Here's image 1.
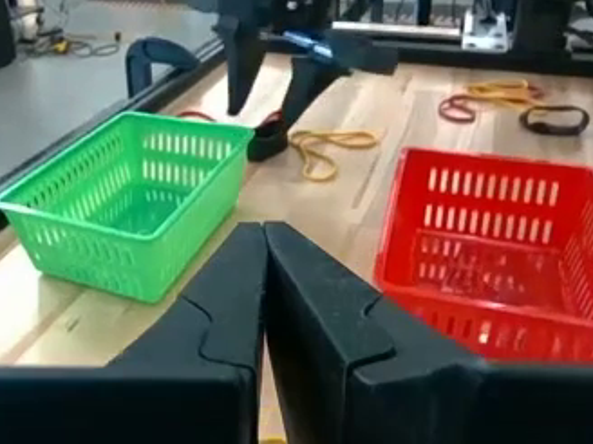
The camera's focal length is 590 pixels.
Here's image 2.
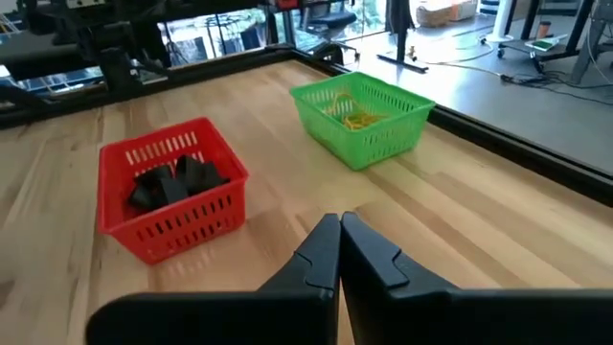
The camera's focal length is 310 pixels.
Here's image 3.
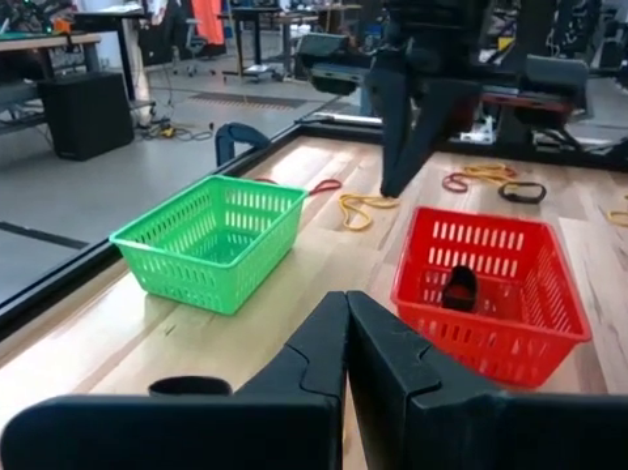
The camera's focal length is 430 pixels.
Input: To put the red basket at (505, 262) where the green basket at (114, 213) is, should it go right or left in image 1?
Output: Left.
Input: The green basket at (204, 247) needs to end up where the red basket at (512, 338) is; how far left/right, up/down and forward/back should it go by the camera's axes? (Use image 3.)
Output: Right by 22.4 centimetres, down by 5.0 centimetres, back by 17.7 centimetres.
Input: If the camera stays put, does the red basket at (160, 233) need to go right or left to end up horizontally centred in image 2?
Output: Right.
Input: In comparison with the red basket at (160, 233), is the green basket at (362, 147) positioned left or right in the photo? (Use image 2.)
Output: Right.
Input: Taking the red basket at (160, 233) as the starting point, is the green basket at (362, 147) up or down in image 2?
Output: Up.
